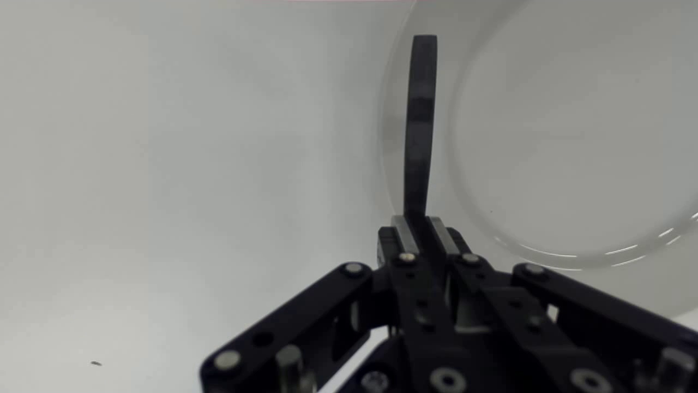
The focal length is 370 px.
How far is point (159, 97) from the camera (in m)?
0.226
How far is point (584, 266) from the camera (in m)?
0.232
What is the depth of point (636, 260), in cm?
22.8
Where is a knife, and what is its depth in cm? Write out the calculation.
Pixel: (420, 125)
Opposite edges: (413, 222), (425, 35)
Span in pixels = sqrt((425 - 413)^2 + (222 - 35)^2) = 187 px
Actual span: about 7.9 cm
Distance from the camera = focal length * actual span / span in pixels = 370 * 7.9 / 187 = 15.6 cm
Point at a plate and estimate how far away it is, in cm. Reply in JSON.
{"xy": [572, 125], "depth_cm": 21.3}
